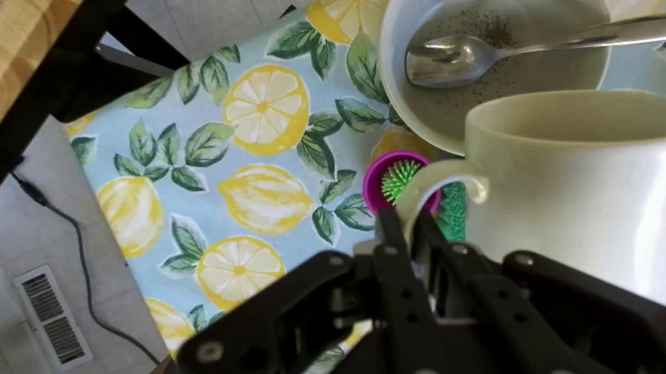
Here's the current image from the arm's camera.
the spot at pixel column 44, row 141 z distance from camera - 114.5 cm.
the spot at pixel column 498, row 30 range from camera - 29.4 cm.
the spot at pixel column 260, row 33 depth value - 33.2 cm.
depth at the spot at pixel column 383, row 268 - 11.5 cm.
estimated depth of the spot at pixel column 386, row 173 - 31.0 cm.
the spot at pixel column 140, row 79 distance from viewpoint - 56.0 cm.
